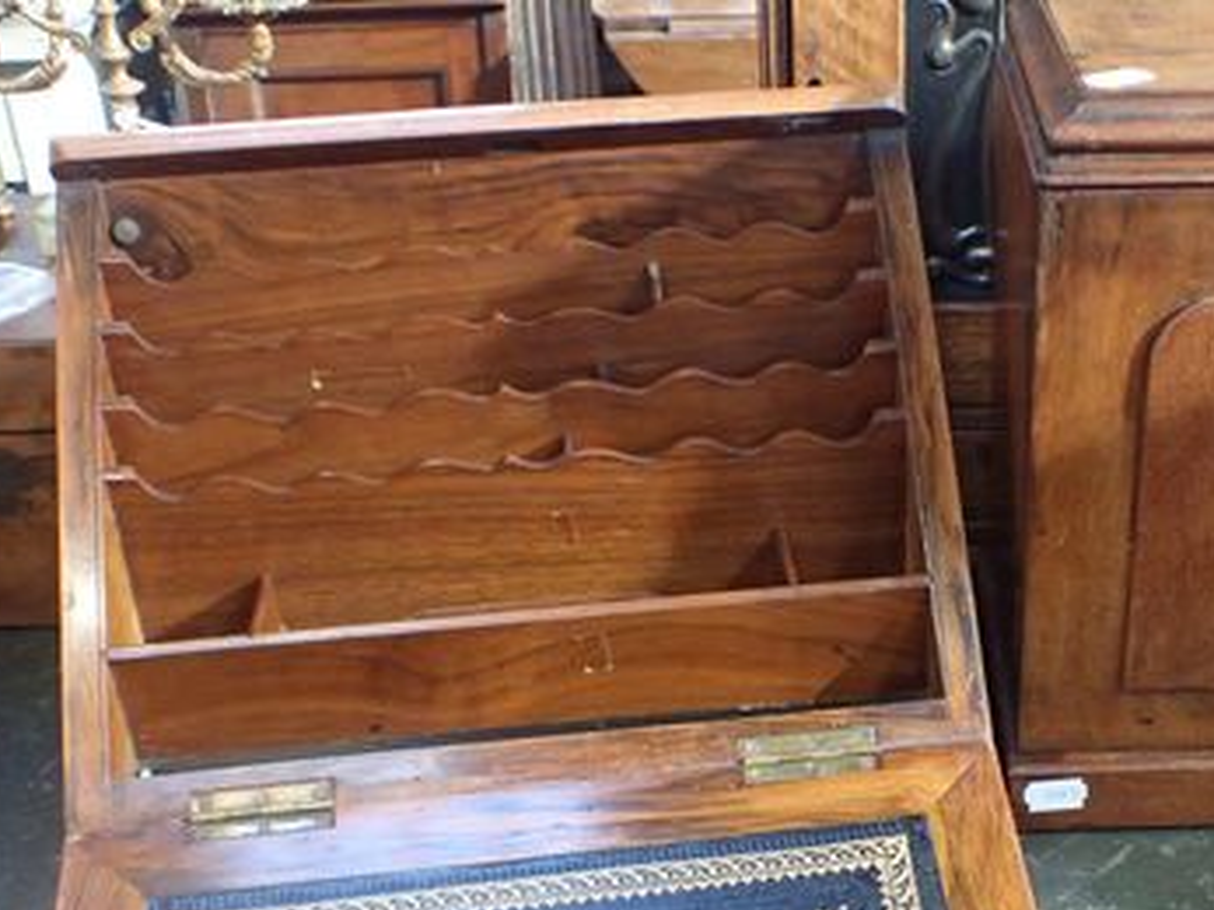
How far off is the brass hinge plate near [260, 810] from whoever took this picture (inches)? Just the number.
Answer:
37.3
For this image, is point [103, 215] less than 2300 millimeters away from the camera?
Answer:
yes
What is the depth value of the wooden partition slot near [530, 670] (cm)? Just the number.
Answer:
97.3
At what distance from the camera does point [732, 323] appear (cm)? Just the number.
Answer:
102.6
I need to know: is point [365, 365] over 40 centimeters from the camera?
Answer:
yes
